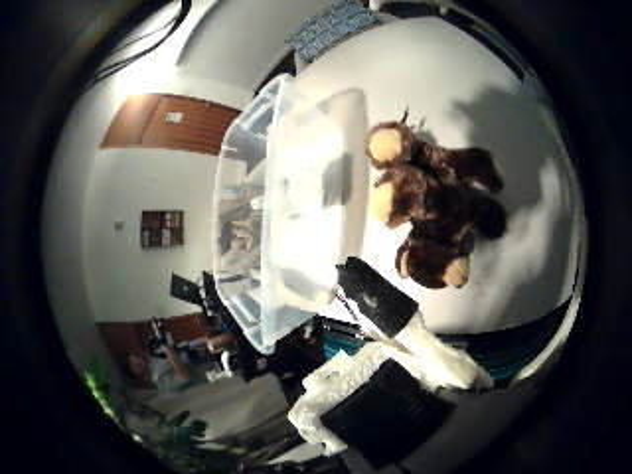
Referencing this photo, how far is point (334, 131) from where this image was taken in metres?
0.265

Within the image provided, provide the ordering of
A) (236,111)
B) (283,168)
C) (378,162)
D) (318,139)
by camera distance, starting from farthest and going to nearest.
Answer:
(236,111), (318,139), (283,168), (378,162)

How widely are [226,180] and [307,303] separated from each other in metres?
0.366

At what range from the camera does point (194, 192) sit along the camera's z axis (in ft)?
6.376

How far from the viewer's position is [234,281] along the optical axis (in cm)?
40.0

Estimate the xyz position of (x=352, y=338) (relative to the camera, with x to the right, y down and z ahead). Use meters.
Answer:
(0.105, 0.276, 0.330)

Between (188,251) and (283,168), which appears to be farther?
(188,251)

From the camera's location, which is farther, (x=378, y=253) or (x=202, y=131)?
(x=202, y=131)

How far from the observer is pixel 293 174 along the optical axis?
18.1cm

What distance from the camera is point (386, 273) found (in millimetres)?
241

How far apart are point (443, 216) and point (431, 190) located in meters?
0.037

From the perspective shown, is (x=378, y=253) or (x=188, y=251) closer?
(x=378, y=253)

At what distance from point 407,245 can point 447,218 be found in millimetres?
60

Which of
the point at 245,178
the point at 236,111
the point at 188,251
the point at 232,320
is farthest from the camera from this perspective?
the point at 236,111

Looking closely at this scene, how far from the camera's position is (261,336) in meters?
0.226

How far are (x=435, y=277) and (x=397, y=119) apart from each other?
27.1 cm

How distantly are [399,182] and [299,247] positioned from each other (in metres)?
0.149

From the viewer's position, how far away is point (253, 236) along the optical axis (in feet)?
1.454

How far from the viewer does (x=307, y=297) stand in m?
0.244

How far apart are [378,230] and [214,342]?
2.916 feet

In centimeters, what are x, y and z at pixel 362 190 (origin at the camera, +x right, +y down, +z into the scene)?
(9.5, -8.0, 26.7)

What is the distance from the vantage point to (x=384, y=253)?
0.798 ft

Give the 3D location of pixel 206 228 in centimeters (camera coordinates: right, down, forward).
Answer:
(-166.5, -7.6, 204.6)
